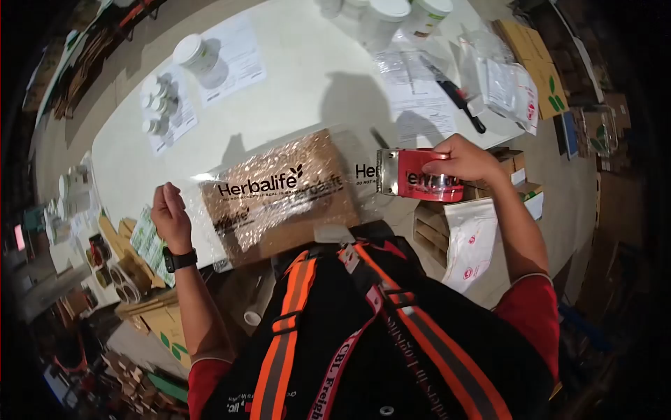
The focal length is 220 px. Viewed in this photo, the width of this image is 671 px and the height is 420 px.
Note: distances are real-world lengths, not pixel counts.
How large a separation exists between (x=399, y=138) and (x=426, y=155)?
277mm

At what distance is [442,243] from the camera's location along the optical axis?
1.003 meters

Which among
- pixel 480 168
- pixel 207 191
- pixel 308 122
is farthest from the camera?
pixel 308 122

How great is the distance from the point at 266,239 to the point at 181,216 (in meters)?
0.218

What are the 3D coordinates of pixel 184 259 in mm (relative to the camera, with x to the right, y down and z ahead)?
(-238, 75, 285)

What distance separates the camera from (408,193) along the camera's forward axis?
33.8 centimetres

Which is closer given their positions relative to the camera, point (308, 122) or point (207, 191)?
point (207, 191)

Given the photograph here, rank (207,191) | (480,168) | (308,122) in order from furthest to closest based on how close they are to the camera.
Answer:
(308,122) → (207,191) → (480,168)

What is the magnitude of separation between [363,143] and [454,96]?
36.8cm

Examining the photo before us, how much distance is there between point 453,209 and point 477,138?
1.359 ft

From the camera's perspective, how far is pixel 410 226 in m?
1.424

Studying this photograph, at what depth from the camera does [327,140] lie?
1.422 feet

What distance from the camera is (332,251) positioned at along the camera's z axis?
0.371 meters

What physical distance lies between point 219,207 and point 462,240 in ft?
3.185

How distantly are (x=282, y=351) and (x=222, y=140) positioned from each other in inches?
21.71

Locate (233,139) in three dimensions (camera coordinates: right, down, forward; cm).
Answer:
(-27.0, -20.4, 53.0)

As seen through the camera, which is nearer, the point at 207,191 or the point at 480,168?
the point at 480,168

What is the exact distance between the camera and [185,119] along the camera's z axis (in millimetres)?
501

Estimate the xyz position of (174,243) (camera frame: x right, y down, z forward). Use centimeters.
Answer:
(-24.1, 4.8, 26.4)

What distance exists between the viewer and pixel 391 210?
1428 millimetres

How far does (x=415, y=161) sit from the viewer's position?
0.314 m

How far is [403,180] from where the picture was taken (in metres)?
0.336

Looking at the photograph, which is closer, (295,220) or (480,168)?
(480,168)
